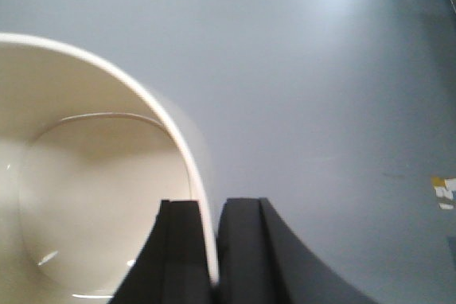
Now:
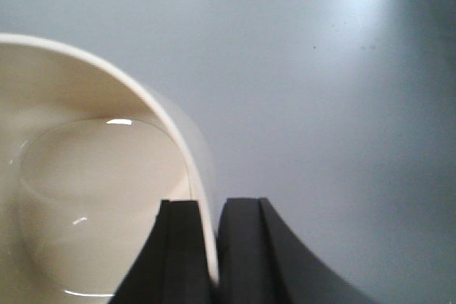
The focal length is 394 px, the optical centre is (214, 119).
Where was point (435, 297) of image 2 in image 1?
[408, 213]
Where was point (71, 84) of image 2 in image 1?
moved
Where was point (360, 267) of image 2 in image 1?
[344, 193]
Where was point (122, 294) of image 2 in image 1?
on the gripper
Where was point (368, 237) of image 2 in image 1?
[351, 170]
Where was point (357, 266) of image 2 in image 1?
[342, 191]
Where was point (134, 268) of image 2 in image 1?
on the gripper
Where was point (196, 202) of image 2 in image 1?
on the gripper
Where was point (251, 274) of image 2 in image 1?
on the gripper
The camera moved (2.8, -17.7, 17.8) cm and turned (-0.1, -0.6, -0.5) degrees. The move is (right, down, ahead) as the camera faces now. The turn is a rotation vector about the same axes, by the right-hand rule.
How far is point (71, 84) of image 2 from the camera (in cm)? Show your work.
In image 1: it moved, so can't triangulate
Estimated depth ≈ 14.7 cm
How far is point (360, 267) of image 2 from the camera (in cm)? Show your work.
In image 1: (344, 193)
Lens distortion: small
Without the rotation = (344, 193) rotated by (0.1, 0.6, 0.5) degrees = (348, 194)
Disparity in y = 194 − 267 = -73 px
Pixels from centre = 194 − 119 = 75 px
Depth = (focal length × move down − pixels from centre × move ahead) ÷ disparity = (394 × (-17.7) − 75 × 17.8) ÷ (-73) = (-6973.8 − 1335) ÷ (-73) = -8308.8 ÷ (-73) = 113.8 cm
